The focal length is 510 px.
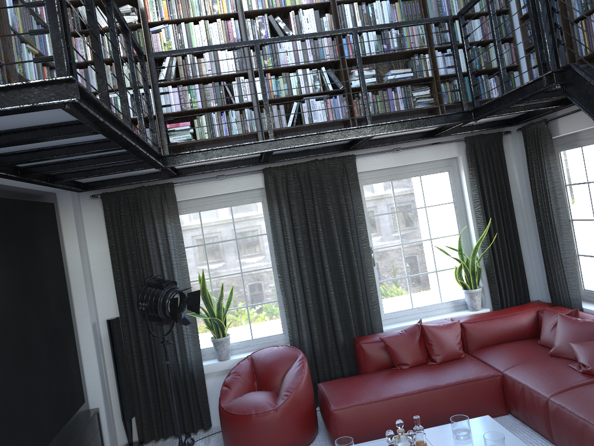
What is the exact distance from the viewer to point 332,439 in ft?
13.3

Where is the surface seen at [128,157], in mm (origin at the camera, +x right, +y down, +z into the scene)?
(-1162, -312, 3545)

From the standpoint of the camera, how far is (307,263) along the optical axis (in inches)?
199

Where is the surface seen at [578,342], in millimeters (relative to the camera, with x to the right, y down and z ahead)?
(2183, 1088, 3985)

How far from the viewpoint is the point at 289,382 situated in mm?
4271

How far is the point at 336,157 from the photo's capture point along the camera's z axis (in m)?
5.10

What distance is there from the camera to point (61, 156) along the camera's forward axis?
2964 millimetres

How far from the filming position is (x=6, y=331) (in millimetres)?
3294

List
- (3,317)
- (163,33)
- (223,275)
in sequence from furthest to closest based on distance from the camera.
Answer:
(223,275)
(163,33)
(3,317)

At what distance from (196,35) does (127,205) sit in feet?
5.68

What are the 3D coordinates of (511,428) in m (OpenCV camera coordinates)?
(1.64, 1.73, 3.94)

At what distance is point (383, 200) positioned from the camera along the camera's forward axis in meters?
5.38

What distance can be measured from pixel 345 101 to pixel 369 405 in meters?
2.72

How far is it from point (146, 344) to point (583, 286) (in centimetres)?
422

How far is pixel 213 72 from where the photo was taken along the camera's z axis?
4829 mm

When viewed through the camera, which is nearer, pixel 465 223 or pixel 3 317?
pixel 3 317

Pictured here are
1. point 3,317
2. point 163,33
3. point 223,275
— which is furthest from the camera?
point 223,275

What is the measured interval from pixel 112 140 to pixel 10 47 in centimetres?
103

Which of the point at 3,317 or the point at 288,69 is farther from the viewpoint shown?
the point at 288,69

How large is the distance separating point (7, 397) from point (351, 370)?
3026 millimetres

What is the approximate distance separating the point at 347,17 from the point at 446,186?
2016 millimetres

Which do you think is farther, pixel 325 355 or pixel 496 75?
pixel 496 75

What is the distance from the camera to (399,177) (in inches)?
212
